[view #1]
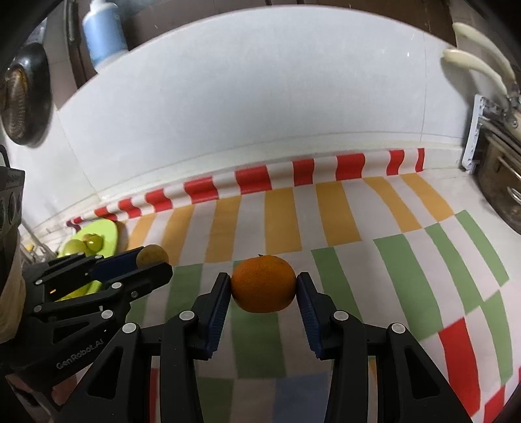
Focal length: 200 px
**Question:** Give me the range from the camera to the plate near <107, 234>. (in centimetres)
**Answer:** 25.3 cm

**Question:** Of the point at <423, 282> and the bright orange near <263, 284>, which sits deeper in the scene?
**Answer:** The point at <423, 282>

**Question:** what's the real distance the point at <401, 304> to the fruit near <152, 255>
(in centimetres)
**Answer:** 21.0 cm

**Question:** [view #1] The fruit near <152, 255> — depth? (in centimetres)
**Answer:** 14.0 cm

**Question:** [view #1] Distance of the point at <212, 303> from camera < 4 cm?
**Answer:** Nope

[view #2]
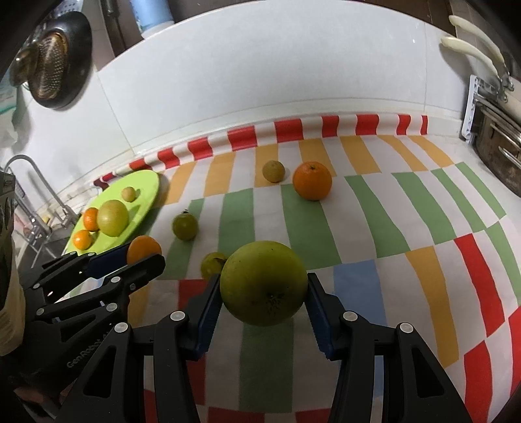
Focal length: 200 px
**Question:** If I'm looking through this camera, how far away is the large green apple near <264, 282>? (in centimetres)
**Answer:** 9.2 cm

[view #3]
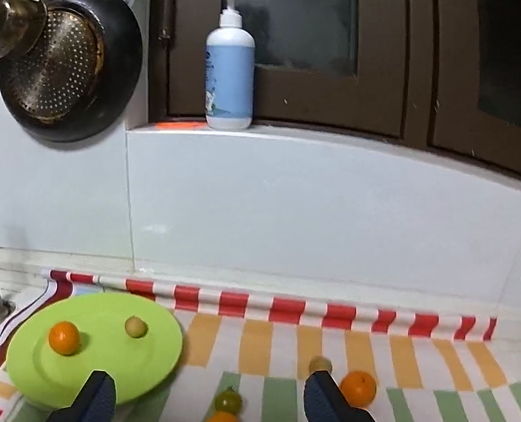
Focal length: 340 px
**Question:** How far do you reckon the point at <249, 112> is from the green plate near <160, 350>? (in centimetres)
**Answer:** 31.3 cm

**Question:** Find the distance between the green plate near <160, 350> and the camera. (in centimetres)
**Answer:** 35.8 cm

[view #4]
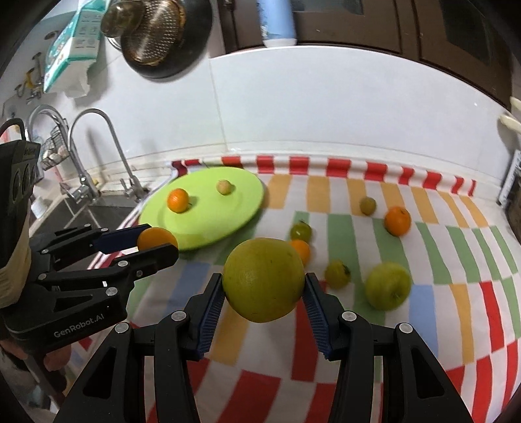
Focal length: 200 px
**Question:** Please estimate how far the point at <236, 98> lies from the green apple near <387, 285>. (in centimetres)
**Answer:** 37.6 cm

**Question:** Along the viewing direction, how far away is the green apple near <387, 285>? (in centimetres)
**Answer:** 14.6 cm

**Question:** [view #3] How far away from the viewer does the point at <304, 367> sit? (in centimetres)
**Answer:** 37.6 cm

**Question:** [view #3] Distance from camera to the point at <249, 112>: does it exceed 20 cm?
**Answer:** Yep

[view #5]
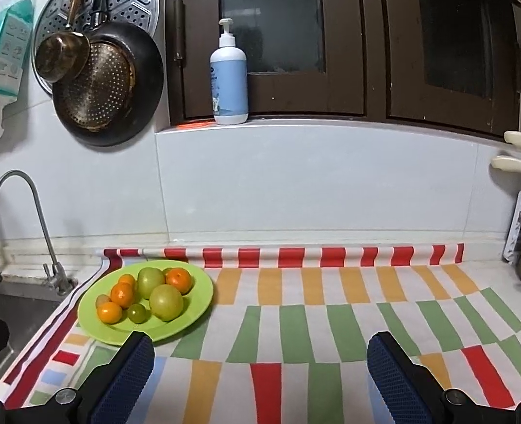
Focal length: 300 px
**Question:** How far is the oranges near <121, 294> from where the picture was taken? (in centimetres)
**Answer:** 40.2 cm

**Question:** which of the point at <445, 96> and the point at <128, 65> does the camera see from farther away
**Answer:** The point at <445, 96>

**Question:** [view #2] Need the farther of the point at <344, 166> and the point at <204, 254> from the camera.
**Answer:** The point at <344, 166>

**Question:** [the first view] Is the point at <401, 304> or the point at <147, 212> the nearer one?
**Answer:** The point at <401, 304>

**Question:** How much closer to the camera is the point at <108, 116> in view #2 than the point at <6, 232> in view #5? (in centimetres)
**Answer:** 30.9 cm

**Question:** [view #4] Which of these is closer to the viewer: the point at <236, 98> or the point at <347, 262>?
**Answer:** The point at <347, 262>

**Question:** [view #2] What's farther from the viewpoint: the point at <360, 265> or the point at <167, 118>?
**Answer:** The point at <167, 118>

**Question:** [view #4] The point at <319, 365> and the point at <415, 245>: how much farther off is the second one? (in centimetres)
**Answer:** 8.2 cm

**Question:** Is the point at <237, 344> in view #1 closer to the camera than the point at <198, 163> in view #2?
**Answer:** Yep

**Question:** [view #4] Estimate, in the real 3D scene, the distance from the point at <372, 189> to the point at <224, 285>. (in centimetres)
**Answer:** 32.0 cm

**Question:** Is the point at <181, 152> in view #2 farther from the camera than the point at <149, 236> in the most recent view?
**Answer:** Nope

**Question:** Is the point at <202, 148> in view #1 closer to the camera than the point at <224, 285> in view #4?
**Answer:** Nope

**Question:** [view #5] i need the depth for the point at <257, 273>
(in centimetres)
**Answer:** 51.5 cm

